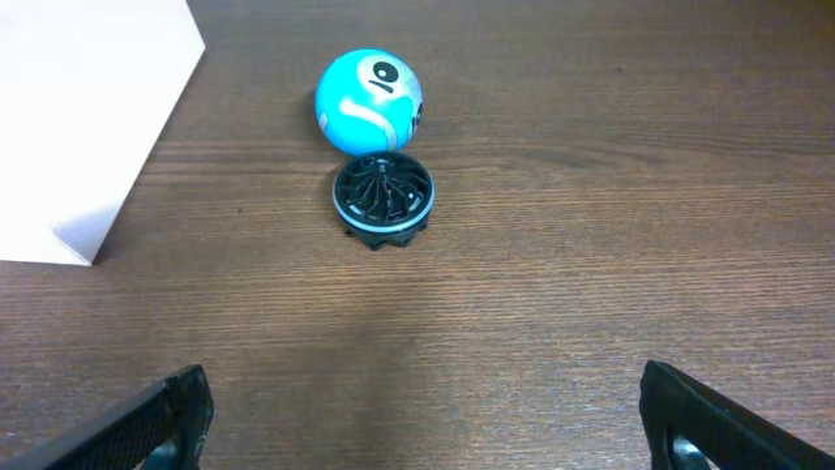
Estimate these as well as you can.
pre-approach gripper alignment for the rounded blue toy: 23 mm left, then 45 mm up
fingertip plane to the rounded blue toy: 152 mm
